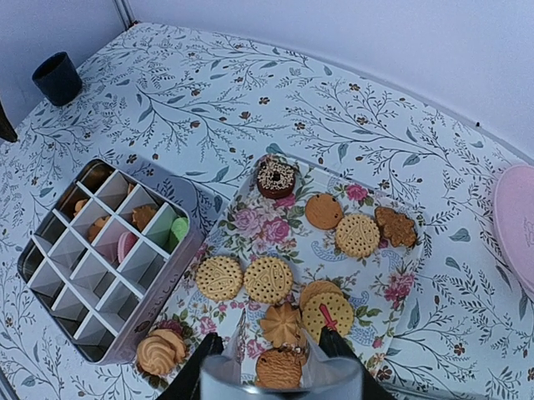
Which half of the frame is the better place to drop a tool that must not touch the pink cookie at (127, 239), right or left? Right.
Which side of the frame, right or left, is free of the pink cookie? Right.
